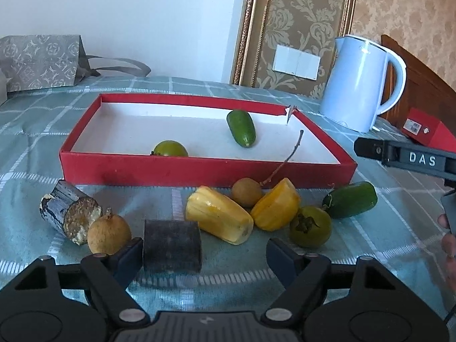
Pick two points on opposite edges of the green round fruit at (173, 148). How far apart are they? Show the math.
Physical size ≈ 2.8 cm
Edges: (154, 148), (185, 148)
Apparent size = 185 - 154 = 31 px
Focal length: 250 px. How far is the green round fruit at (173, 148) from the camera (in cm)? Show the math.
Depth = focal length × physical size / apparent size = 250 × 2.8 / 31 = 22.6 cm
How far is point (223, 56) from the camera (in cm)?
76.1
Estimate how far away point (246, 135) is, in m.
0.301
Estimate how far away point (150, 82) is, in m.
0.554
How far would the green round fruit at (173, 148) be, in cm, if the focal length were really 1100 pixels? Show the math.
Depth = focal length × physical size / apparent size = 1100 × 2.8 / 31 = 99.4 cm
